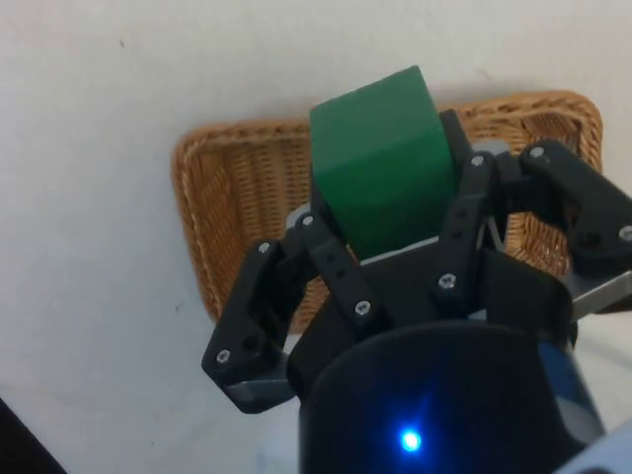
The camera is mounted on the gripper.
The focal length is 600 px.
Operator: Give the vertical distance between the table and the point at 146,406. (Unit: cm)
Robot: 0.0 cm
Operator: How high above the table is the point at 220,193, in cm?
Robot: 2.4 cm
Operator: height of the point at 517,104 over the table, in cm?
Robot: 5.5 cm
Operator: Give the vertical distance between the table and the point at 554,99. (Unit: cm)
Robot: 5.4 cm
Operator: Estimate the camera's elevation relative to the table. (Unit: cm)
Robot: 43.2 cm
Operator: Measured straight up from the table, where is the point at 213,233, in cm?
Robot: 4.6 cm
